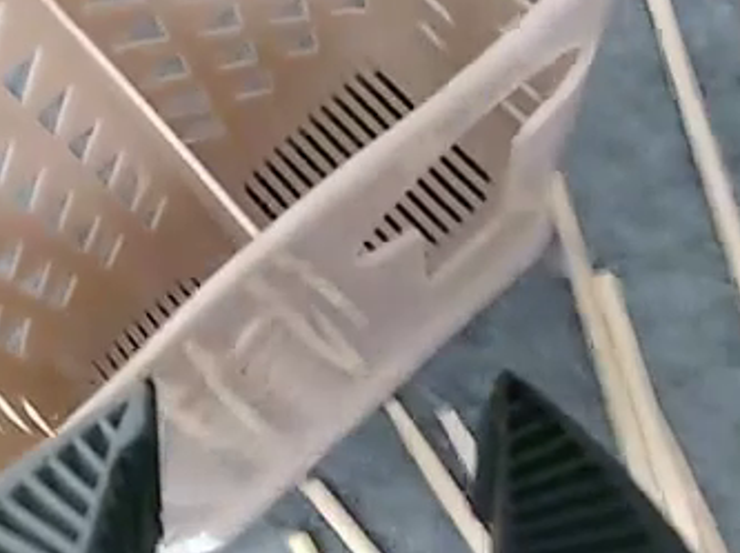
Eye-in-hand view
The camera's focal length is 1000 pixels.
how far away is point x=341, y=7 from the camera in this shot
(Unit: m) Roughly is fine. 0.27
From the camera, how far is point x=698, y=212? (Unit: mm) 272
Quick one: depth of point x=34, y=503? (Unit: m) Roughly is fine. 0.10
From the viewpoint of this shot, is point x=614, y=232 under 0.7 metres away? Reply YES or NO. YES.
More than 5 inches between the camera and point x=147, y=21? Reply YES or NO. YES.
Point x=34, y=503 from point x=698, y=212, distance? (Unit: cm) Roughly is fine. 21
